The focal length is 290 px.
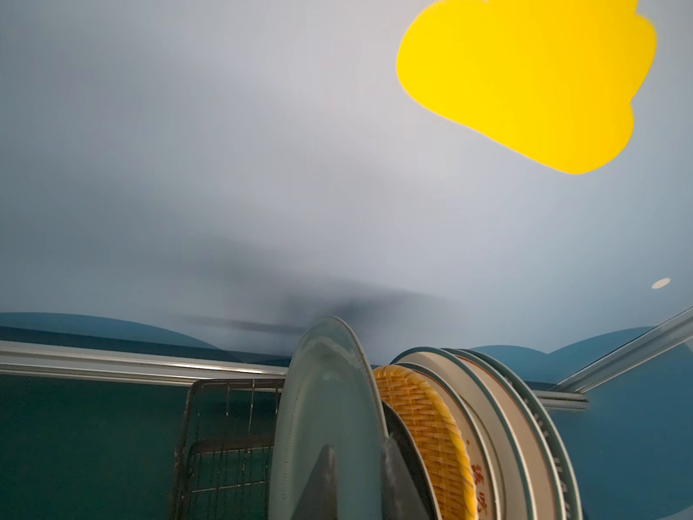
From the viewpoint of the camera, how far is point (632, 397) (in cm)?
59.6

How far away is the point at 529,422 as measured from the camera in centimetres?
19.5

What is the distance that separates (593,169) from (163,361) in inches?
23.18

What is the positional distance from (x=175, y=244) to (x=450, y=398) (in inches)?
12.44

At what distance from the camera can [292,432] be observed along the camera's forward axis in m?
0.20

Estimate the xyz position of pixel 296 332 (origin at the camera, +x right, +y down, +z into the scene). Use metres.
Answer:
(-0.081, 0.111, 0.466)

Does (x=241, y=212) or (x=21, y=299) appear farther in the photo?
(x=21, y=299)

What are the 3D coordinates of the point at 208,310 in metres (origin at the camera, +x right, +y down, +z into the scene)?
(-0.194, 0.068, 0.413)

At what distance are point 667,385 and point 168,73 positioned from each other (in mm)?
924

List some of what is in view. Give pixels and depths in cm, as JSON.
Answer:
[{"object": "orange woven plate", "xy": [423, 428], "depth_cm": 21.2}]

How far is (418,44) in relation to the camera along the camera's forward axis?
0.743 feet

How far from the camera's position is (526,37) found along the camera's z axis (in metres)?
0.23

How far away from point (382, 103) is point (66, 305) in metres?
0.44

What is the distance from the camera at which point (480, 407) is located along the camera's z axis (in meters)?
0.21

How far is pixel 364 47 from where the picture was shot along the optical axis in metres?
0.22

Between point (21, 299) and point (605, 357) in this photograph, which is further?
point (605, 357)

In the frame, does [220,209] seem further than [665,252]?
No

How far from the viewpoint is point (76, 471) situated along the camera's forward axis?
1.216 feet
